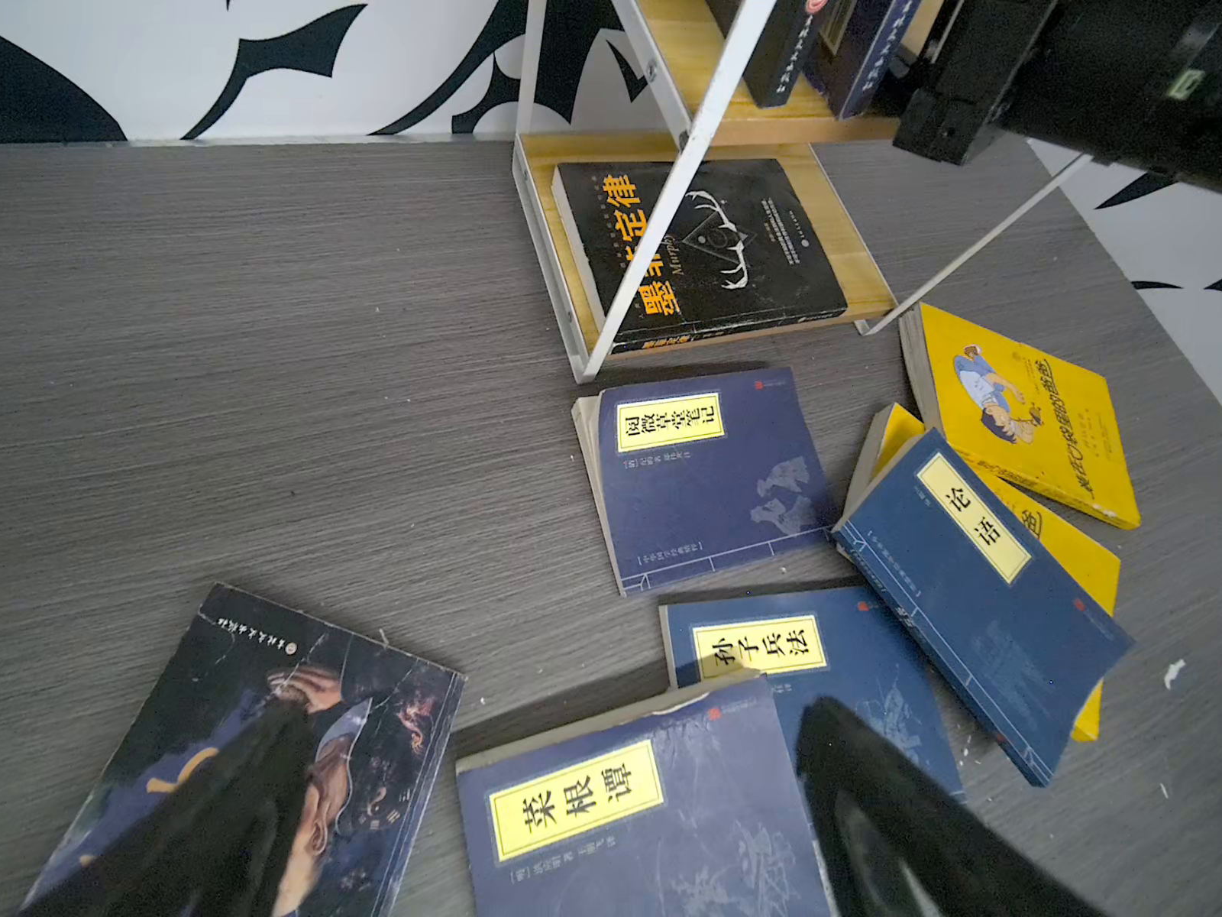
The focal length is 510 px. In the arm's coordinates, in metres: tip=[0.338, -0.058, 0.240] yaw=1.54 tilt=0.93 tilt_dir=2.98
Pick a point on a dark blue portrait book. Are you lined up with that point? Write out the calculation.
Dark blue portrait book: pixel (709, 485)
Where the gripper would land, going straight down: (477, 713)
Offset right in the image ≈ 0.157 m
Offset up in the image ≈ 0.135 m
Image right, in the arm's axes = (cos(yaw), sin(yaw)) = (cos(1.54), sin(1.54)) = (0.031, 1.000)
Image up, in the arm's axes = (-sin(yaw), cos(yaw)) = (-1.000, 0.031)
Move = offset right × image right + offset up × image up = 0.157 × (0.031, 1.000) + 0.135 × (-1.000, 0.031) = (-0.130, 0.161) m
Goal = tip + move = (0.338, -0.058) + (-0.130, 0.161) = (0.208, 0.103) m
Distance to move = √((-0.130)² + 0.161²) = 0.207 m
Lined up (within 0.02 m)? 0.207 ≥ 0.02, so no
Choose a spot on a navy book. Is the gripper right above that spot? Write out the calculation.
Navy book: pixel (1003, 619)
Where the gripper would land, going straight down: (477, 713)
Offset right in the image ≈ 0.354 m
Offset up in the image ≈ 0.050 m
Image right, in the arm's axes = (cos(yaw), sin(yaw)) = (cos(1.54), sin(1.54)) = (0.031, 1.000)
Image up, in the arm's axes = (-sin(yaw), cos(yaw)) = (-1.000, 0.031)
Move = offset right × image right + offset up × image up = 0.354 × (0.031, 1.000) + 0.050 × (-1.000, 0.031) = (-0.039, 0.356) m
Goal = tip + move = (0.338, -0.058) + (-0.039, 0.356) = (0.299, 0.298) m
Distance to move = √((-0.039)² + 0.356²) = 0.358 m
Lined up (within 0.02 m)? 0.358 ≥ 0.02, so no
